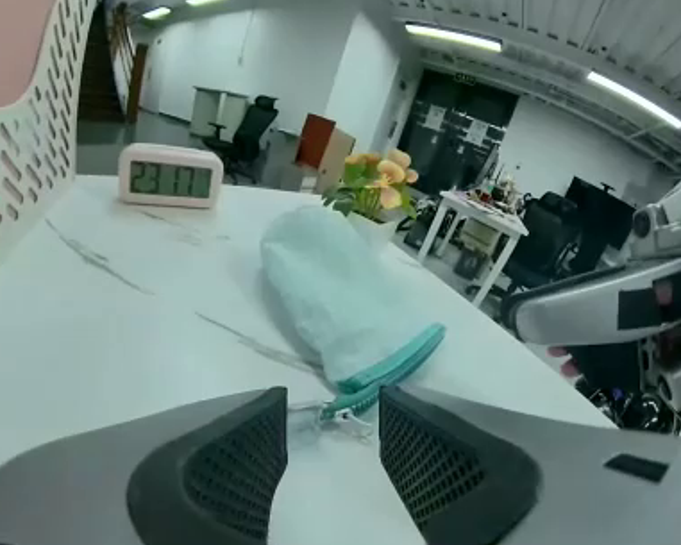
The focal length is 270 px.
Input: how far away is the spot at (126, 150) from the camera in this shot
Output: The camera is 25.5 cm from the spot at (126, 150).
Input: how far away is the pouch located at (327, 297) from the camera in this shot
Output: The camera is 21.3 cm from the pouch located at (327, 297).
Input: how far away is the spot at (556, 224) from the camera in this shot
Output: The camera is 187.5 cm from the spot at (556, 224).
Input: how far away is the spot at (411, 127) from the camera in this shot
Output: The camera is 438.5 cm from the spot at (411, 127).
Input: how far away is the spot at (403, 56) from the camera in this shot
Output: The camera is 335.1 cm from the spot at (403, 56).
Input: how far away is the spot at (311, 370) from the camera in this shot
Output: The camera is 18.2 cm from the spot at (311, 370).
